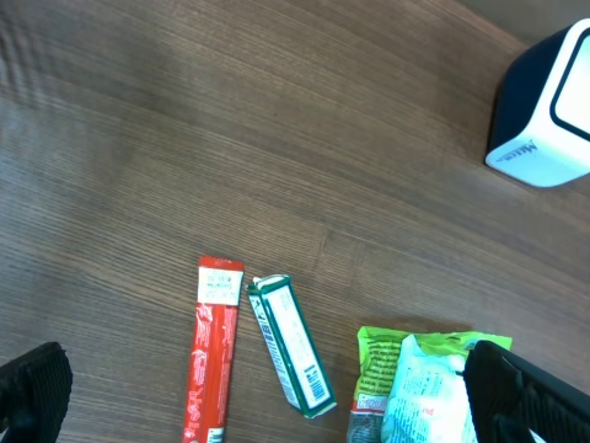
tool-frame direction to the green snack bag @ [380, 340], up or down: down
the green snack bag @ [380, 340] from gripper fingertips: 24 centimetres
